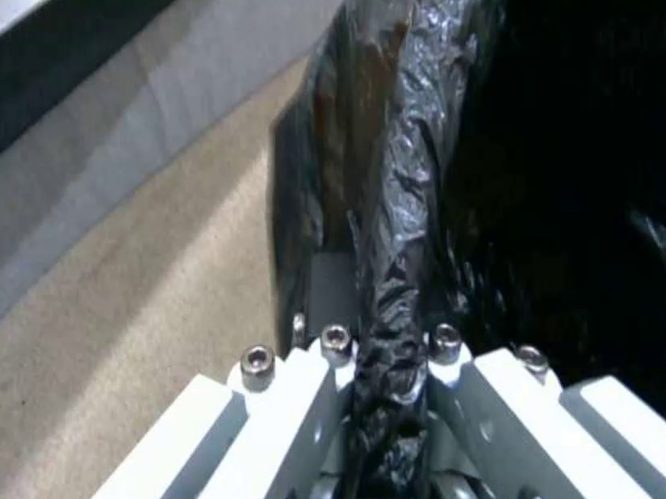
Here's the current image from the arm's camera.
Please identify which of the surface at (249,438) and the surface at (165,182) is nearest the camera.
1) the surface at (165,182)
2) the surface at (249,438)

2

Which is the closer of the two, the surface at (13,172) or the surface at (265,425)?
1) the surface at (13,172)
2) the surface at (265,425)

2

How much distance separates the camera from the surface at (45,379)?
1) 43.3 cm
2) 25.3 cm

1

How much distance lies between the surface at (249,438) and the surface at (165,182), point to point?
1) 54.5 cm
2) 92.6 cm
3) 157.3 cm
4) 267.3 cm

1

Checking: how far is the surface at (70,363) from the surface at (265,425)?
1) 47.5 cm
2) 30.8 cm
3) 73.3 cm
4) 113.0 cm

1

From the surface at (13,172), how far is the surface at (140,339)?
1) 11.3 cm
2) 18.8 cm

2

